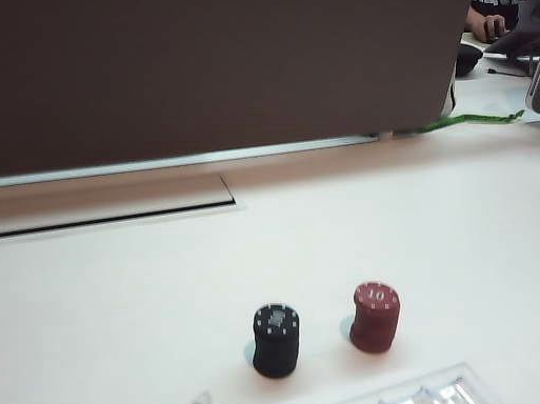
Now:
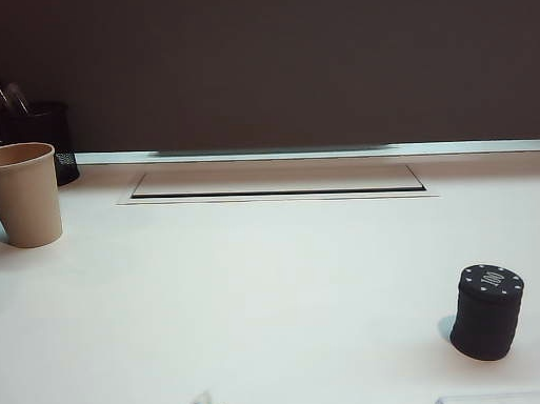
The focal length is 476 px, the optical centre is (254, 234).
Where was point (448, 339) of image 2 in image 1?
[252, 364]
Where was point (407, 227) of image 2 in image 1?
[220, 249]
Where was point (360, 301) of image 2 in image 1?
[180, 339]
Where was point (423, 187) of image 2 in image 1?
[233, 200]
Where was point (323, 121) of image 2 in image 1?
[136, 138]
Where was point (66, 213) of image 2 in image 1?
out of view
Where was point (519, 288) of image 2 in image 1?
[295, 324]
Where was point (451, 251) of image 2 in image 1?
[255, 271]
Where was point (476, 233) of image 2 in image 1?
[275, 247]
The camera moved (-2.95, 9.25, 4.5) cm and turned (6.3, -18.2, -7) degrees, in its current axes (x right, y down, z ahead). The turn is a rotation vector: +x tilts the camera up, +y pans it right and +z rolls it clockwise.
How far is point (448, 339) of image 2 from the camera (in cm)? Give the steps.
In image 1: (252, 364)
Lens distortion: small
Corrected for the turn = (252, 364) rotated by (-6.3, 18.2, 7) degrees = (390, 439)
Parallax in y = 439 − 339 = 100 px
Pixels from centre = 439 − 234 = 205 px
Depth = (focal length × move down − pixels from centre × move ahead) / parallax = (476 × 9.25 − 205 × 4.5) / 100 = (4403 − 922.5) / 100 = 3480.5 / 100 = 34.8 cm
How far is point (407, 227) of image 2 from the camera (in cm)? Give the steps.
In image 1: (220, 249)
Lens distortion: small
Corrected for the turn = (220, 249) rotated by (-6.3, 18.2, 7) degrees = (369, 308)
Parallax in y = 308 − 227 = 81 px
Pixels from centre = 308 − 234 = 74 px
Depth = (focal length × move down − pixels from centre × move ahead) / parallax = (476 × 9.25 − 74 × 4.5) / 81 = (4403 − 333) / 81 = 4070 / 81 = 50.2 cm
